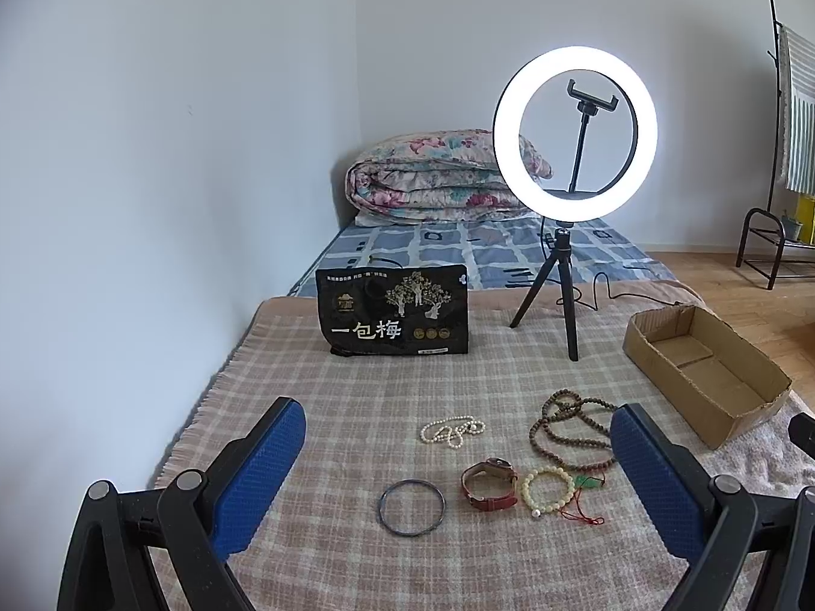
What's your best estimate of how long the black snack bag @ (370,310) is in cm? No need to be exact. Use a full sentence.
The real-world length of the black snack bag @ (370,310) comes to approximately 23 cm.
What's the z-distance of the black snack bag @ (370,310) from the camera in cm? No need to be exact. Use a full sentence.
The camera's distance to the black snack bag @ (370,310) comes out to 56 cm.
In this picture, how far from the camera is the red-strap watch @ (498,468) in cm? No need to be exact. Use a full sentence.
The red-strap watch @ (498,468) is at a depth of 36 cm.
How far is the plaid blanket @ (548,601) to the black snack bag @ (370,310) in cm? No need to be exact. Use a full sentence.
The distance of the plaid blanket @ (548,601) from the black snack bag @ (370,310) is about 46 cm.
